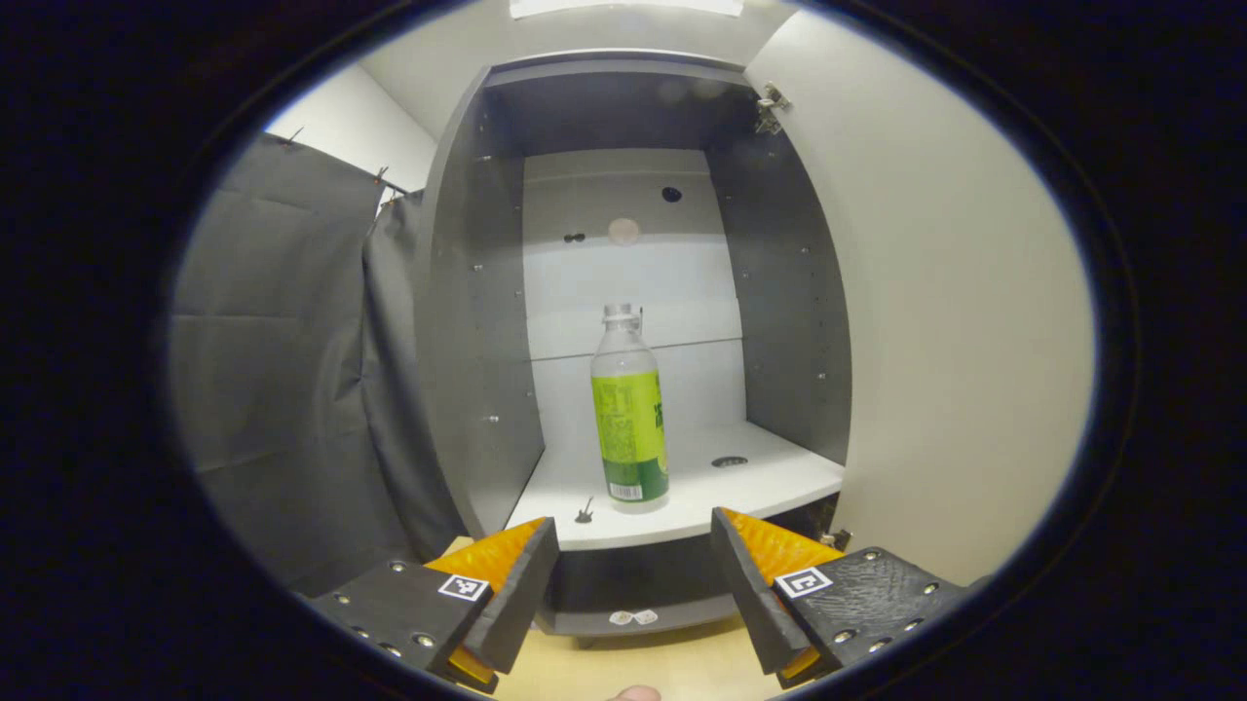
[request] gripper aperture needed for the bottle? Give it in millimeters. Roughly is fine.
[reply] 59
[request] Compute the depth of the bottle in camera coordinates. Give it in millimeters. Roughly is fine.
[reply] 272
